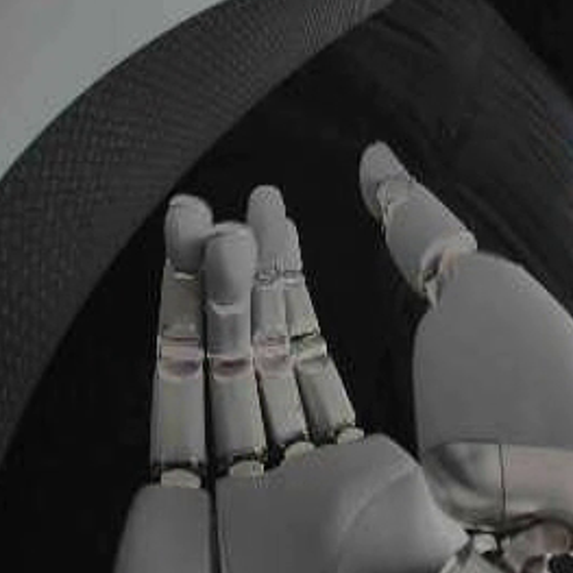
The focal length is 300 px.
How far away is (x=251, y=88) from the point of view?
322 mm

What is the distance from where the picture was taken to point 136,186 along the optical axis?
0.248m

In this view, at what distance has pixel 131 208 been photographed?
0.257m

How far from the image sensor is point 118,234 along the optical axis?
0.259 meters

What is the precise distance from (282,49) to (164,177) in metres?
0.193

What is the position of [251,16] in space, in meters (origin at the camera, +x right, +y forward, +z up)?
(-0.045, 0.235, 0.203)

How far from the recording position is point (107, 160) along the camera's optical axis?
199 mm

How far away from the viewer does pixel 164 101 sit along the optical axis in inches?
8.53

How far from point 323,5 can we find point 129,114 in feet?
0.975

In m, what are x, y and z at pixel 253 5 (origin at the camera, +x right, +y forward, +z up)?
(-0.043, 0.226, 0.206)

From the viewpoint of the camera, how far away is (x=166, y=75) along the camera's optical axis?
0.653ft

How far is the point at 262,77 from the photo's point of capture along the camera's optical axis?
1.076ft

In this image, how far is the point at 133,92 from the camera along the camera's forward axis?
18.2cm

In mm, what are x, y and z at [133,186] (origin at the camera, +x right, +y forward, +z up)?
(-140, 245, 68)
